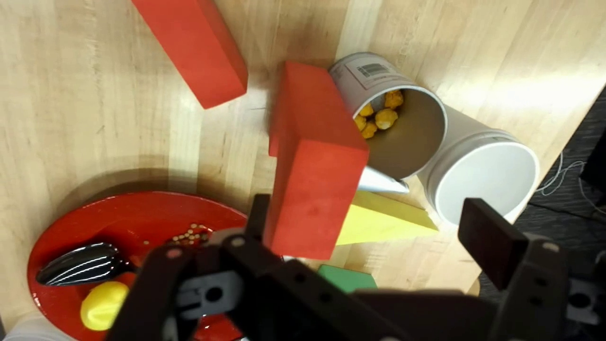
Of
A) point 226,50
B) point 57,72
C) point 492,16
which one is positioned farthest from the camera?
point 492,16

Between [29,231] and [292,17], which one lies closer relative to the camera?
[292,17]

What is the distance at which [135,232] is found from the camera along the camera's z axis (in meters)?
0.353

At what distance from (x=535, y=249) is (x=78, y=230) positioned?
35.7cm

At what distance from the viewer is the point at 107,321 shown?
36.3 centimetres

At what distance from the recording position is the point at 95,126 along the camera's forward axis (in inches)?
11.83

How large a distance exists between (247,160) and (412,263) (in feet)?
0.869

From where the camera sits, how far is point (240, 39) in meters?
0.279

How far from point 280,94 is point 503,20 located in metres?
0.205

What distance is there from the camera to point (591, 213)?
2.038m

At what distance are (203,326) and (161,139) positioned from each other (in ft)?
0.813

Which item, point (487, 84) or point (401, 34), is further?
point (487, 84)

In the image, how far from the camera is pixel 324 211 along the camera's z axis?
0.601 feet

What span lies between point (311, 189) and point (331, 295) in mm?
92

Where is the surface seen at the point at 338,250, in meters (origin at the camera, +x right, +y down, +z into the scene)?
(0.042, 0.096, 0.417)

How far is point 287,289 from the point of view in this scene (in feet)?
0.279

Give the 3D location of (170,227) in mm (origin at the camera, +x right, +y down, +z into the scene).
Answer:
(-137, 59, 359)

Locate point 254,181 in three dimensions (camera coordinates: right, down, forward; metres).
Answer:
(-0.049, 0.011, 0.349)

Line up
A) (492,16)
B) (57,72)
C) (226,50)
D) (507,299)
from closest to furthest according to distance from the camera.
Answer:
(507,299) → (226,50) → (57,72) → (492,16)

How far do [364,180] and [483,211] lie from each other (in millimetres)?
115

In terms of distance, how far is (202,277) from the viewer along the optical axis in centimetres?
10.7

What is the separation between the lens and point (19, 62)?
0.267 metres

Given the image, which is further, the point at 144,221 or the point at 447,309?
the point at 144,221
